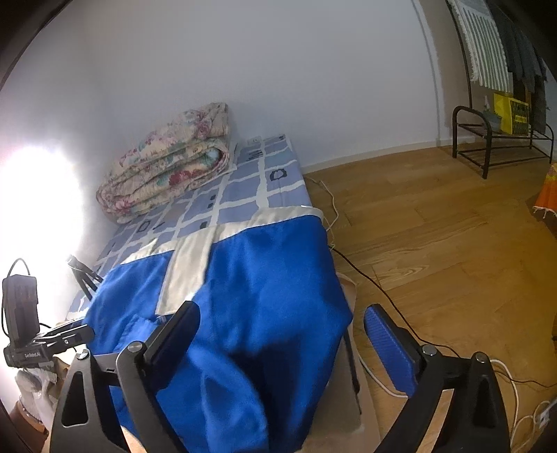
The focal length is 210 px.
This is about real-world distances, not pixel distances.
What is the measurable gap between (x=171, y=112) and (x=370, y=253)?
1254 millimetres

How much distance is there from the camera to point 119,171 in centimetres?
69.8

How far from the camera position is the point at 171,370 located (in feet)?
0.227

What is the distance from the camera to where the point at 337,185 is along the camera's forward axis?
1.083 metres

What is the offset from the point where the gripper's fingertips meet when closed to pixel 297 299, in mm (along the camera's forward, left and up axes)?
(7, -10, -4)

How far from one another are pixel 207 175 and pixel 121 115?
868 mm

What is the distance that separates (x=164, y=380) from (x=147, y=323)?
0.140 m

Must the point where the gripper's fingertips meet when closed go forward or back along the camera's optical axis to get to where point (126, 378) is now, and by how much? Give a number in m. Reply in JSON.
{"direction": "back", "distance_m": 0.085}

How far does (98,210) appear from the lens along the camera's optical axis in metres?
0.813

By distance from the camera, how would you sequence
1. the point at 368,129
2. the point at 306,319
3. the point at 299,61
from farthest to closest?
the point at 368,129
the point at 299,61
the point at 306,319

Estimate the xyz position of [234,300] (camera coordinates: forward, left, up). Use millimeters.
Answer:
(162, 36, -50)

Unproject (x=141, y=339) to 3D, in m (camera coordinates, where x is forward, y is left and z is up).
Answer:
(0.155, 0.132, -0.096)

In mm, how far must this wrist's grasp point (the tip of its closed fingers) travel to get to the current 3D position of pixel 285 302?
12

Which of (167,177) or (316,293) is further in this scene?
(167,177)

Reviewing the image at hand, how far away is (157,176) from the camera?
0.785m

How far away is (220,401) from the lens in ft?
0.351

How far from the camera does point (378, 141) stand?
3.883 ft

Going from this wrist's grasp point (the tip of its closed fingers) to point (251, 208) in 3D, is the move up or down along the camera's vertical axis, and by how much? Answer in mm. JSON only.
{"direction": "up", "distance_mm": 112}

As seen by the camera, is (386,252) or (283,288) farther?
(386,252)

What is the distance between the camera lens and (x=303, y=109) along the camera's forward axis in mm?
1057

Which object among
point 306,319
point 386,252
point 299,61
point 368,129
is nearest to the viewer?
point 306,319

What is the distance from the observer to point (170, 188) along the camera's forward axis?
32.29 inches

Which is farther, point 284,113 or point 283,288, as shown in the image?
point 284,113

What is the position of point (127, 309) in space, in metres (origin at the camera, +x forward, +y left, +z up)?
(0.196, 0.180, -0.085)

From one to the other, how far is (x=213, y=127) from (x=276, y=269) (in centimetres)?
73.7

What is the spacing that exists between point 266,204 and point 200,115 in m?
0.495

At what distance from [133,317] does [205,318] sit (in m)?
0.109
